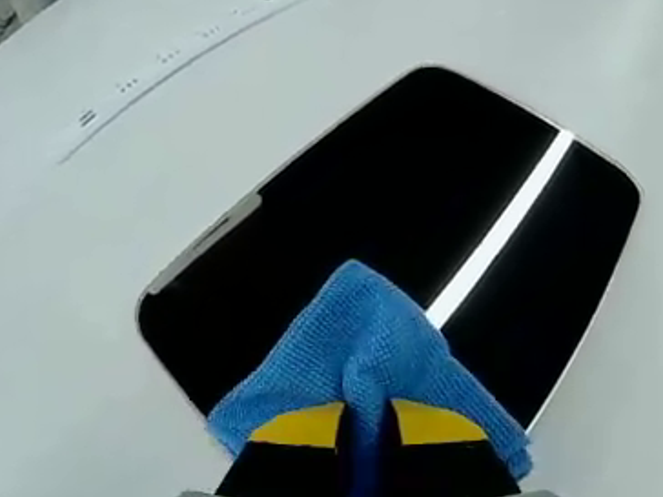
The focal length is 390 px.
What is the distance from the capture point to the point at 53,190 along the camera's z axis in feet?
0.728

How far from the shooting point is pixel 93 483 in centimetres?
13.3

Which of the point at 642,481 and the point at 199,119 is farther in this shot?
the point at 199,119

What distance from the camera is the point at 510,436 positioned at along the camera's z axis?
10.4cm

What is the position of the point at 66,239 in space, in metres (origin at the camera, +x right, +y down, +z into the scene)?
(-0.166, -0.004, 0.199)

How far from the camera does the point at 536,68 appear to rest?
22.7 centimetres

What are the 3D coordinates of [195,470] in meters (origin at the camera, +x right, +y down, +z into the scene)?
(-0.058, 0.094, 0.136)

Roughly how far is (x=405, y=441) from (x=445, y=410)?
0.020 meters

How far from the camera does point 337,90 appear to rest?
228 mm

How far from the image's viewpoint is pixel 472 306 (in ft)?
0.492

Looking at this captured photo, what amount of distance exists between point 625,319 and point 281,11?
34.0cm

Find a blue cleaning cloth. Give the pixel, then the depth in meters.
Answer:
(363, 344), 0.120 meters

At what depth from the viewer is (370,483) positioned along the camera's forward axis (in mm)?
99

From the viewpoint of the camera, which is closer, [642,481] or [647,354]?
[642,481]

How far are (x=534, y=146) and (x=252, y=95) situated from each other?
0.580 feet

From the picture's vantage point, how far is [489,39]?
24.7 centimetres

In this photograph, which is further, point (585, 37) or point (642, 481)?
point (585, 37)

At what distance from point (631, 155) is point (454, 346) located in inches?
6.87

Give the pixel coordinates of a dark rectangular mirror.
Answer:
(427, 226)

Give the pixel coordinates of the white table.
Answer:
(24, 317)
